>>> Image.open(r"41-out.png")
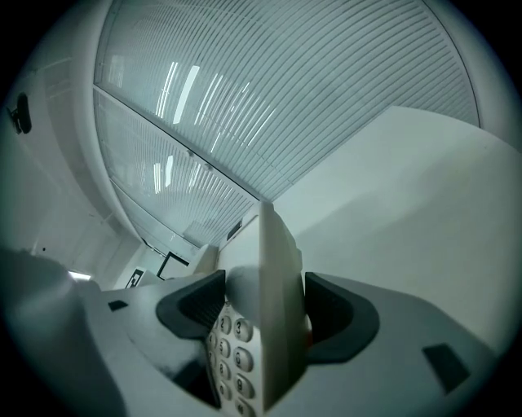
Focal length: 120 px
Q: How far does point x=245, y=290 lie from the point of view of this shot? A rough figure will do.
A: 86 millimeters
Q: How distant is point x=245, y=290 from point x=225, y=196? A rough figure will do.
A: 576 millimeters
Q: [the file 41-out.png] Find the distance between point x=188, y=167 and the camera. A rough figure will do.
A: 544 millimeters
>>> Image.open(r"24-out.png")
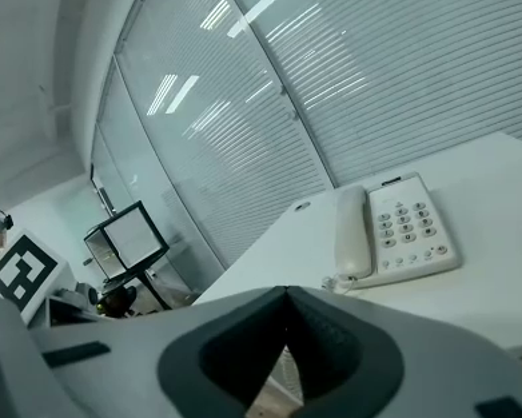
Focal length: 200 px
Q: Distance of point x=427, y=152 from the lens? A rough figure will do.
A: 501 millimeters
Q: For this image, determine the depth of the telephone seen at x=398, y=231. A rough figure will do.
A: 251 millimeters
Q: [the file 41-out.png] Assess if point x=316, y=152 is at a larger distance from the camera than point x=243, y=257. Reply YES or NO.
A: YES
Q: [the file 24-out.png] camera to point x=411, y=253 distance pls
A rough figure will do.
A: 215 millimeters
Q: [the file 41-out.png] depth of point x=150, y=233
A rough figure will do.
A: 1715 millimeters
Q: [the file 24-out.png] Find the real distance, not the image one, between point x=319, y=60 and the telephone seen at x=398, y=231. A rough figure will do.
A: 608 millimeters
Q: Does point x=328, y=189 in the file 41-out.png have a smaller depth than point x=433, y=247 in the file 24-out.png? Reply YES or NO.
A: NO
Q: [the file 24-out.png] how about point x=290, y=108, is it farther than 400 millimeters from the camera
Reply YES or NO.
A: YES
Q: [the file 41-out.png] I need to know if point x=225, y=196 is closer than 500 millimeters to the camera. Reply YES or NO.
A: NO
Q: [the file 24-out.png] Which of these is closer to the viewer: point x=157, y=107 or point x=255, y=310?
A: point x=255, y=310
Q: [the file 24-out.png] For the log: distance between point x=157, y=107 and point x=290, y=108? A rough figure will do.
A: 947 millimeters
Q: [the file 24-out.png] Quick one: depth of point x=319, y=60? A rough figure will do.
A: 547 millimeters
